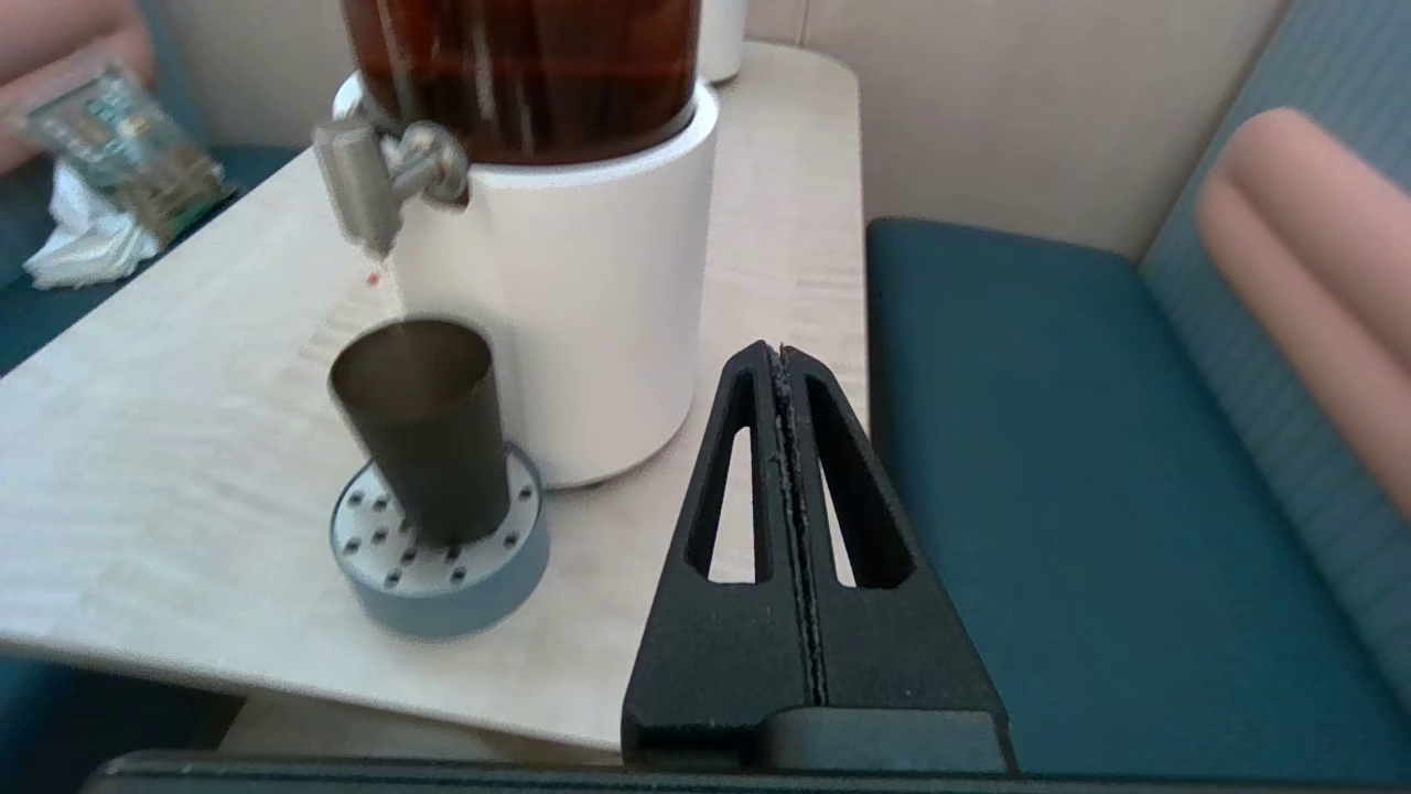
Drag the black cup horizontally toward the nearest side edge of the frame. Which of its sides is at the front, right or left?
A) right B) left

B)

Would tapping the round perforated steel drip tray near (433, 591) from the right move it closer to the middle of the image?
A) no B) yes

A)

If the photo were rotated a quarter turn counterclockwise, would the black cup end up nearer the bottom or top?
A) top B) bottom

B)

